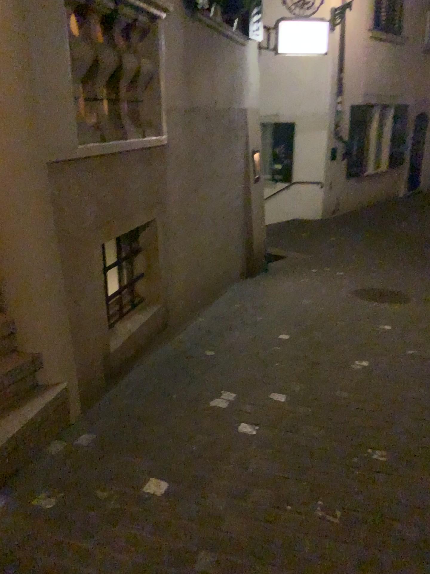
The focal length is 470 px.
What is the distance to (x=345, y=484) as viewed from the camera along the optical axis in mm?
2205

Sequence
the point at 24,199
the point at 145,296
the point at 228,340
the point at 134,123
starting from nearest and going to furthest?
the point at 24,199, the point at 134,123, the point at 145,296, the point at 228,340

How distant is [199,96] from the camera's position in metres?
4.31

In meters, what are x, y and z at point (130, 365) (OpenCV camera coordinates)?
(-0.60, 0.60, 3.36)

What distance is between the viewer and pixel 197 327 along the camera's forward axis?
430cm

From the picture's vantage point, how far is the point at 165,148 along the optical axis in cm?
364

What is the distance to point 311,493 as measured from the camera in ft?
6.98

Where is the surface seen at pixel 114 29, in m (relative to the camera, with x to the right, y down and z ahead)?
(-0.60, -1.51, 2.84)

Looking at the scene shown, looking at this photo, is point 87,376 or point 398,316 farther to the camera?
point 398,316

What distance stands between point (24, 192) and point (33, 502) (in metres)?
1.33

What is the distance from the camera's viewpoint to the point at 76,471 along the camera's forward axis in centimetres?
217

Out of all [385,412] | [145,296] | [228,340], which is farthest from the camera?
[228,340]

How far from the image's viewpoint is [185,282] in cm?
442

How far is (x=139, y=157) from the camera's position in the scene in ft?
10.6

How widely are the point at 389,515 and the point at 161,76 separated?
3094 millimetres

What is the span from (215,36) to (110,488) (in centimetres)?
404

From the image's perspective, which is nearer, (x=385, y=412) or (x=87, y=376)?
(x=87, y=376)

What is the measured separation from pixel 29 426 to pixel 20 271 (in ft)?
2.38

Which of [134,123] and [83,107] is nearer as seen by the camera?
[83,107]

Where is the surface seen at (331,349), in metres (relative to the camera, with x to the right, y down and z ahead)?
(0.98, 0.57, 3.94)

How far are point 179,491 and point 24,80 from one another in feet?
6.23

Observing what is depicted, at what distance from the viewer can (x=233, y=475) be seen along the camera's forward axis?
7.27 feet

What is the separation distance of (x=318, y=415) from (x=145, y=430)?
1.04 m
